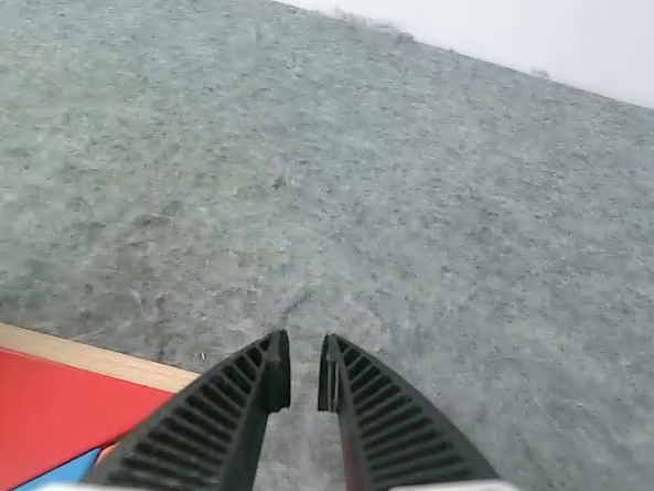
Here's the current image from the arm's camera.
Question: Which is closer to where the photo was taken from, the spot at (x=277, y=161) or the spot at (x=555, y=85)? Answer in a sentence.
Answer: I'd say the spot at (x=277, y=161).

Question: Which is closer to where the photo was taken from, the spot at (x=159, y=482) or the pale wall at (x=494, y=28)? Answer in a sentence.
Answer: I'd say the spot at (x=159, y=482).

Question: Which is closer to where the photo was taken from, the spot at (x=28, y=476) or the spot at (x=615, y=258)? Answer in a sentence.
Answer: I'd say the spot at (x=28, y=476).

